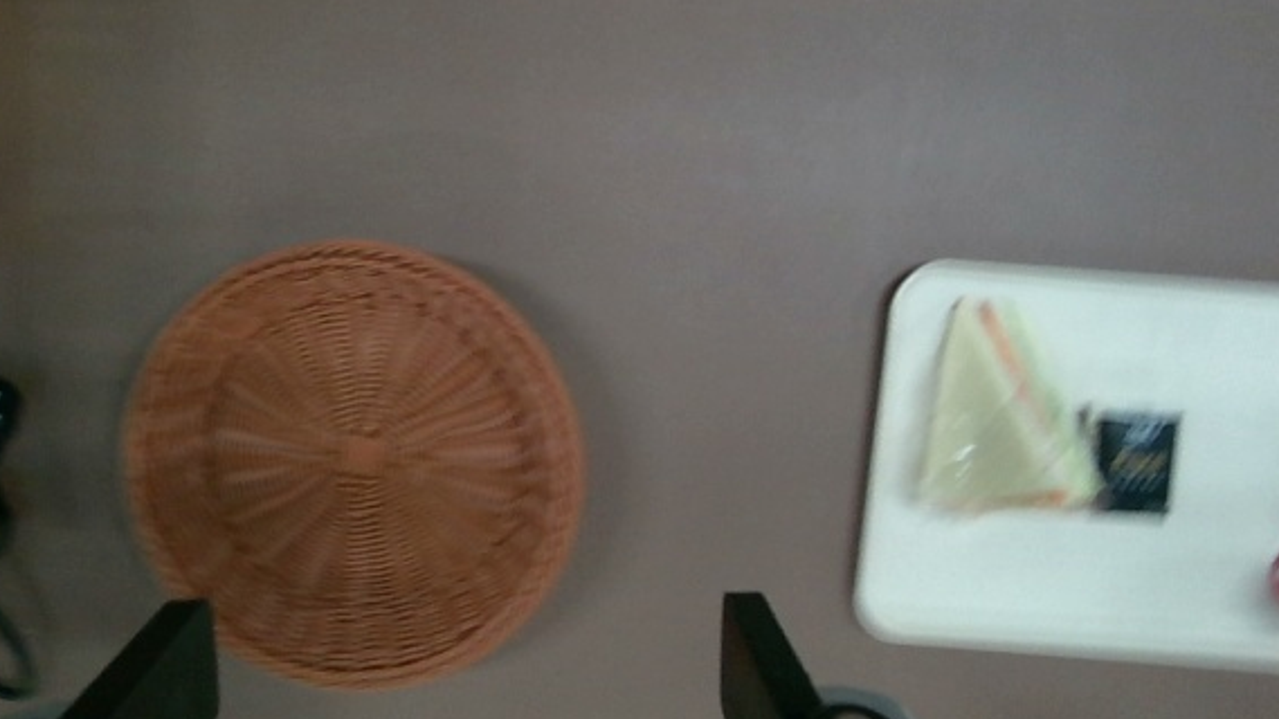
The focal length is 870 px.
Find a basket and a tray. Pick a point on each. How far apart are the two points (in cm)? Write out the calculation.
Basket: pixel (351, 459), depth ≈ 59.6 cm
Tray: pixel (1028, 594), depth ≈ 61.4 cm
Gap in the image plane ≈ 48.4 cm
Depth gap = 61.4 - 59.6 = 1.8 cm
Straight-line distance = sqrt(gap in the image plane^2 + depth gap^2) = sqrt(48.4^2 + 1.8^2) = 48.4 cm
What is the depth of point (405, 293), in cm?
56.7
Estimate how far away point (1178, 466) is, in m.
0.60
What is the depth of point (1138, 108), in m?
0.58
